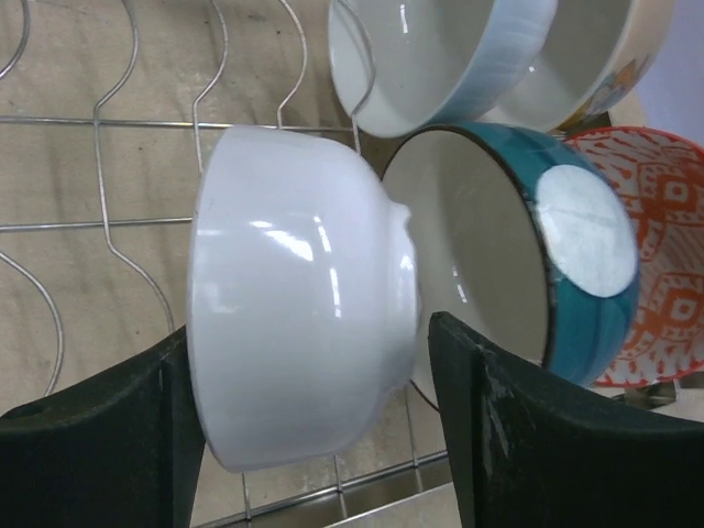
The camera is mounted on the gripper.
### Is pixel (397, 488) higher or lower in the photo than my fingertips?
Lower.

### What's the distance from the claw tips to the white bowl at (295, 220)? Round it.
Approximately 5 cm.

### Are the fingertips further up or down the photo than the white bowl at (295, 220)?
Down.

